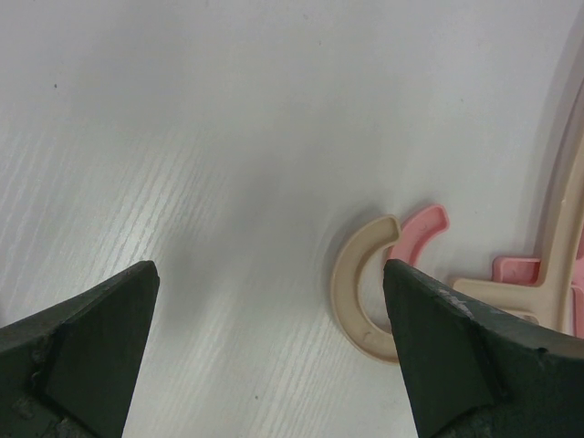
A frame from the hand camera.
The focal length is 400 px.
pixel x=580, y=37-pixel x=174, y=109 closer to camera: pixel x=174, y=109
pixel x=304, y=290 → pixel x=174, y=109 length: 0.11 m
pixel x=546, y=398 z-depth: 0.06 m
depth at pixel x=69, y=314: 0.09 m
